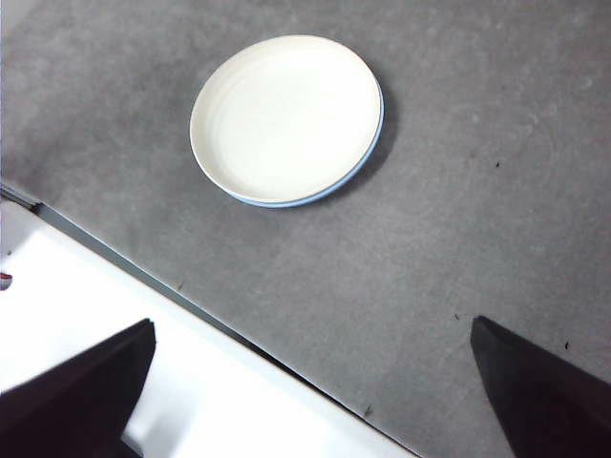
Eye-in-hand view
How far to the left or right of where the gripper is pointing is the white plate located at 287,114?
For the white plate located at 287,114: 1.1 inches to the left.
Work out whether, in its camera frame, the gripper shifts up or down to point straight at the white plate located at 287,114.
Nudge it up.
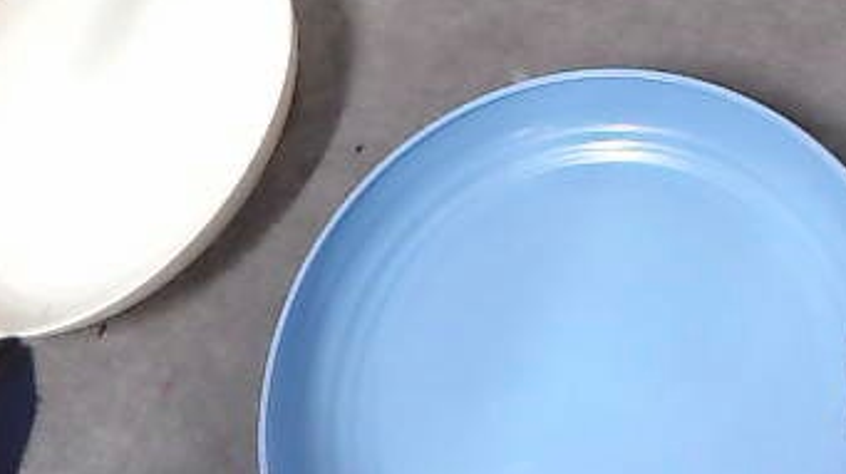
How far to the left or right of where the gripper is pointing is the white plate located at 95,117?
For the white plate located at 95,117: 5.9 inches to the left.
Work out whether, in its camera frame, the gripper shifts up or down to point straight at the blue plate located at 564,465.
Nudge it down.
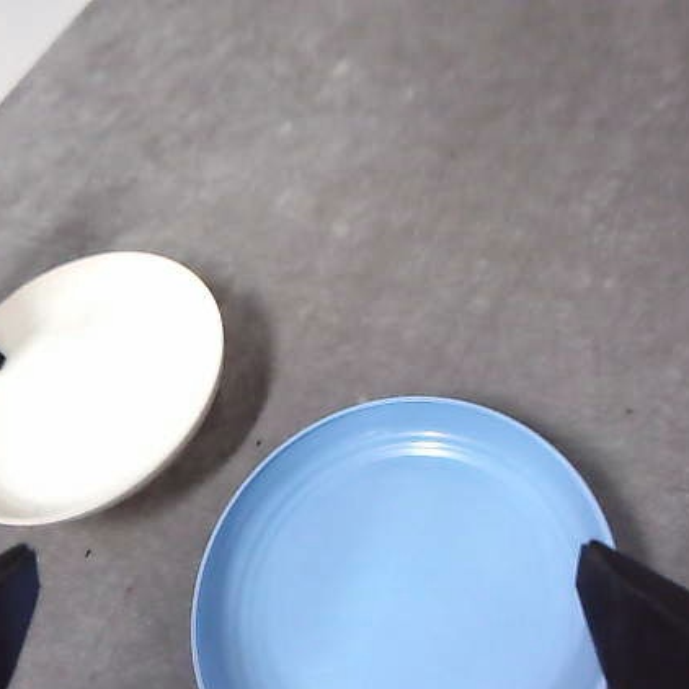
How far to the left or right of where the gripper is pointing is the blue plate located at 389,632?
For the blue plate located at 389,632: 1.5 inches to the right.
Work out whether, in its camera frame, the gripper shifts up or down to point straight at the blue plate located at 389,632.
Nudge it down.
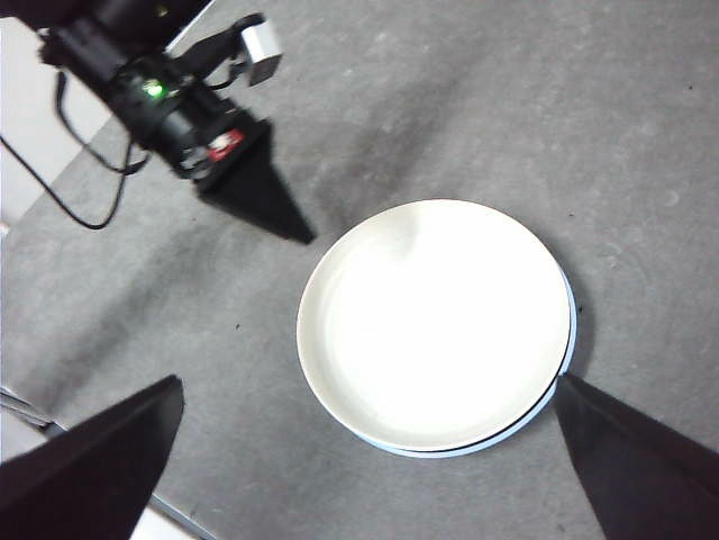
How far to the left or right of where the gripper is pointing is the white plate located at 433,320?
For the white plate located at 433,320: 2.0 inches to the right.
